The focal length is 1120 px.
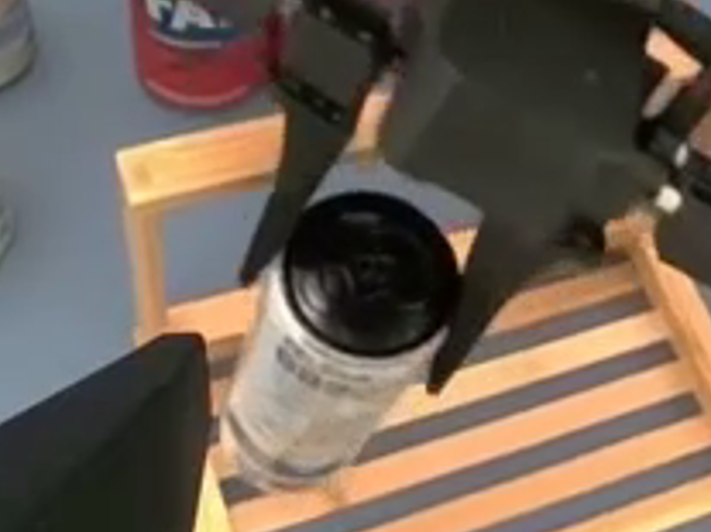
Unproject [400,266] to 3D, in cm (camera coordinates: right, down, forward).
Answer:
(1.4, 0.0, 33.4)

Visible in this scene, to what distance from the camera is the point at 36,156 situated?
52.8 cm

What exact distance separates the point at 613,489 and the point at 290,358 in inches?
8.61

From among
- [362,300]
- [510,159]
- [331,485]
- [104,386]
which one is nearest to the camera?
[104,386]

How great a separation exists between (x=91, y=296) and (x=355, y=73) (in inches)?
9.85

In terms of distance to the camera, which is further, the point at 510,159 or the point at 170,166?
the point at 170,166

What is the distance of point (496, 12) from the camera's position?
261 mm

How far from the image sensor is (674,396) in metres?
0.522

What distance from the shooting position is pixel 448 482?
0.492m

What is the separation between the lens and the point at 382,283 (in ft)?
1.091

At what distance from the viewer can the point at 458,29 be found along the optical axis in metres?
0.257

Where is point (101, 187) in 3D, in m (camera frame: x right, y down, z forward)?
(-0.118, -0.038, 0.526)

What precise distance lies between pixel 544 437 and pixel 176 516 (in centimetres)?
42.3

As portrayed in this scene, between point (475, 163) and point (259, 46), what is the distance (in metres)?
0.279

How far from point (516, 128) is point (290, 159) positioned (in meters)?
0.079

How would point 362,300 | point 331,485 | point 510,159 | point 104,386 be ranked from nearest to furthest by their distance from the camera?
point 104,386, point 510,159, point 362,300, point 331,485

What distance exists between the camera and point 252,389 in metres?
0.385

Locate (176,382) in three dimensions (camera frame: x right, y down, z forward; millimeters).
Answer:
(-15, 10, 96)

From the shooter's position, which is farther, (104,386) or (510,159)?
(510,159)

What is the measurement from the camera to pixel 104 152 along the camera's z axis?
1.750ft

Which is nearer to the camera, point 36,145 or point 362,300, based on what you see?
point 362,300

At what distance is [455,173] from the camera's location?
0.873ft

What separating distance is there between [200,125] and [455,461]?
0.202 meters
